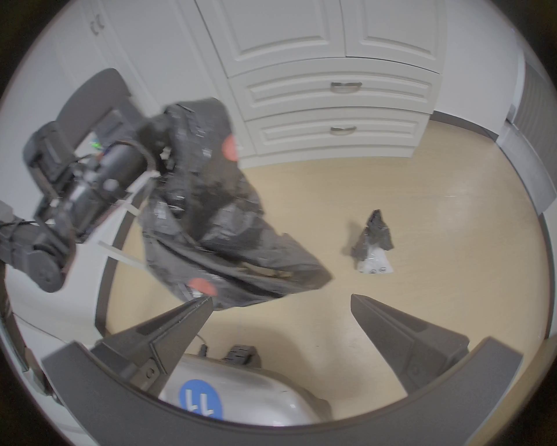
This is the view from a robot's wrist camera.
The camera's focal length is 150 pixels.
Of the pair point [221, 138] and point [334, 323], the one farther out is point [334, 323].
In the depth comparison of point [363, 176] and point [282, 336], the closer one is point [282, 336].
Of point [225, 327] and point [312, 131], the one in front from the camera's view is point [225, 327].
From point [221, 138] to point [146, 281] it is 84 centimeters.
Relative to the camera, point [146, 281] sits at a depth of 59 centimeters.
